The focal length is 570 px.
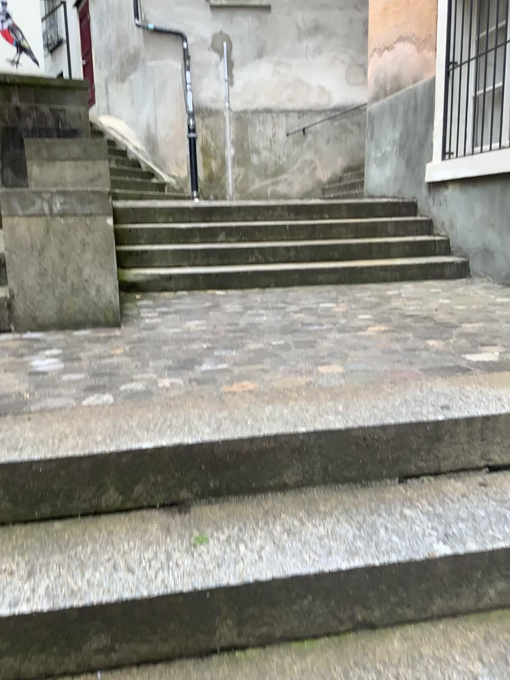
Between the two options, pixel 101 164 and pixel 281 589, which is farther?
pixel 101 164

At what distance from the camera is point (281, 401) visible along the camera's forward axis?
5.62 feet

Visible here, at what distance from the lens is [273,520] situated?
1377 millimetres

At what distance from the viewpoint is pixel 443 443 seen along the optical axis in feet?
5.01

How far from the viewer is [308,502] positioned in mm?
1444

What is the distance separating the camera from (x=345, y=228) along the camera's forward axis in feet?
16.3

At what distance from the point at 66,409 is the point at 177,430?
0.40 meters

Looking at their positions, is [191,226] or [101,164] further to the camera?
[191,226]

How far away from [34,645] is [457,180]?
14.0 ft

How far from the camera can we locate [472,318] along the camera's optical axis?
2934mm

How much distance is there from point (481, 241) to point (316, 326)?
2.14 metres

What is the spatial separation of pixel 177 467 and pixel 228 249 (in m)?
3.32

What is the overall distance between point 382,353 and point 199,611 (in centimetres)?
138

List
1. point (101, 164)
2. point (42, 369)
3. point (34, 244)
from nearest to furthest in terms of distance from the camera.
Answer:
point (42, 369)
point (34, 244)
point (101, 164)

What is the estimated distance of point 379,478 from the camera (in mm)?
1516

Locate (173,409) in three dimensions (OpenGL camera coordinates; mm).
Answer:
(-239, -225, -1670)

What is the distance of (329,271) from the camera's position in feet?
14.5

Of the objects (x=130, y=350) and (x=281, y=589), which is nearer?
(x=281, y=589)

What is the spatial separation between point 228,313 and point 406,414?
1820 mm

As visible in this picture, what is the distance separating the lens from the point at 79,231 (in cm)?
268

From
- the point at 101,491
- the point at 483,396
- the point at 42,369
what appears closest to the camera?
the point at 101,491

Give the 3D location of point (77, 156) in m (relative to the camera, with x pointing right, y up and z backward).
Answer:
(-1.13, 1.13, -3.64)

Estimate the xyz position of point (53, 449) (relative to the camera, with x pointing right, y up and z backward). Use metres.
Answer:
(-0.50, -0.29, -1.42)
